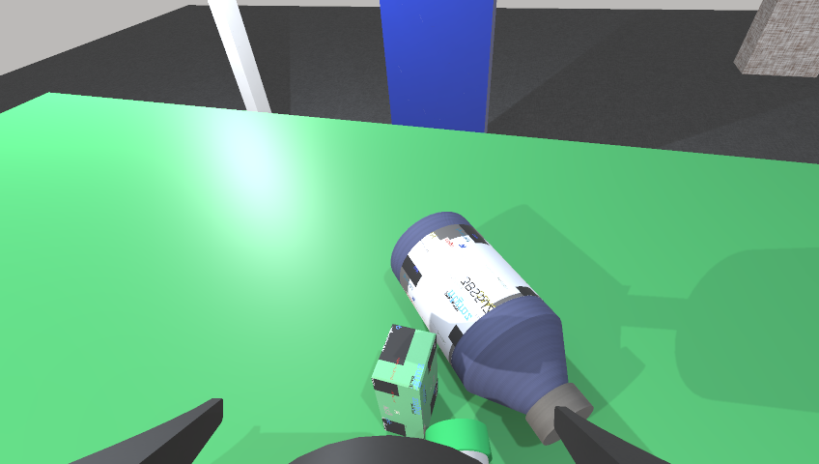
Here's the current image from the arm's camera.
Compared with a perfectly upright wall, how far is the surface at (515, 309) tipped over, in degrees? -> around 87 deg
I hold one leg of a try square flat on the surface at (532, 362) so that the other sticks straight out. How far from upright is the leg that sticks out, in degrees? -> around 36 deg
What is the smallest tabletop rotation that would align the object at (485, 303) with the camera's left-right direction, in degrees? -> around 64 deg
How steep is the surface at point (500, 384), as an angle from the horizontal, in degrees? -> around 68 deg
